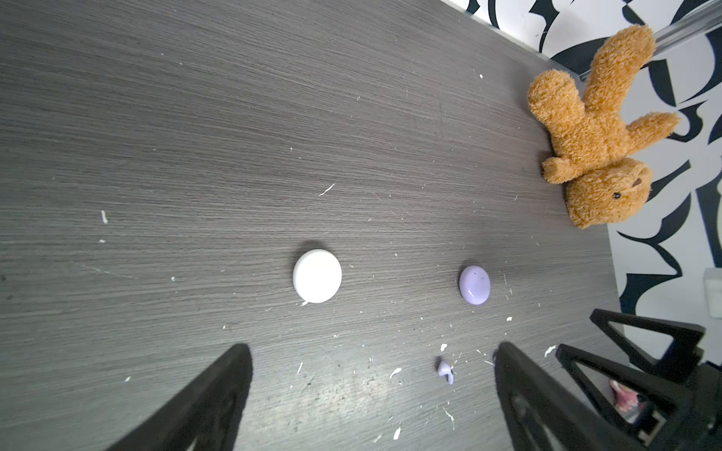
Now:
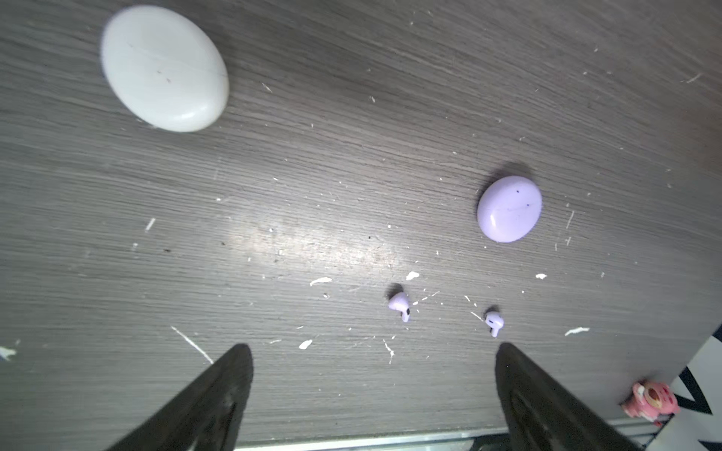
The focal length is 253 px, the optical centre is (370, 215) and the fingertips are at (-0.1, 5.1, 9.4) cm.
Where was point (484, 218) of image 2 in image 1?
[465, 294]
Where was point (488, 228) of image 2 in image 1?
[470, 299]
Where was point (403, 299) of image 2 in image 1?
[445, 364]
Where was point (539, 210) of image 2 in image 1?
[488, 279]
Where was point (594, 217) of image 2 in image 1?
[515, 272]
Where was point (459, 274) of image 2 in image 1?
[467, 335]
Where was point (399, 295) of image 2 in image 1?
[441, 364]
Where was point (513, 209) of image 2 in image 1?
[476, 283]
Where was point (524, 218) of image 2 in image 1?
[484, 286]
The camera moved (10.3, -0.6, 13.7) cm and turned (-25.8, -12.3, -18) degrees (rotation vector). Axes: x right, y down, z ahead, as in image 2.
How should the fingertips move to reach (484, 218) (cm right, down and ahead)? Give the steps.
Same point in image 1: (465, 294)
Lens distortion: small, but non-square pixels can throw off triangulation
Depth ≈ 18.9 cm
Right of the camera = (x - centre x) × depth / focal length = (484 - 370) × 18.9 / 253 = 8.5 cm
Down from the camera = (y - centre y) × depth / focal length = (218 - 215) × 18.9 / 253 = 0.2 cm
From the fingertips = (right, down, depth) - fingertips = (8.5, 0.2, 18.9) - (-0.1, 5.1, 9.4) = (8.6, -4.9, 9.5) cm
Would the fingertips close on that exact spot? no
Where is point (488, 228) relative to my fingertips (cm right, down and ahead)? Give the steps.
Same point in image 1: (470, 299)
Lens distortion: small, but non-square pixels can throw off triangulation
Depth ≈ 19.1 cm
Right of the camera = (x - centre x) × depth / focal length = (488 - 370) × 19.1 / 253 = 8.9 cm
Down from the camera = (y - centre y) × depth / focal length = (228 - 215) × 19.1 / 253 = 1.0 cm
From the fingertips = (right, down, depth) - fingertips = (8.9, 1.0, 19.1) - (-0.1, 5.1, 9.4) = (9.0, -4.1, 9.7) cm
Would the fingertips close on that exact spot? no
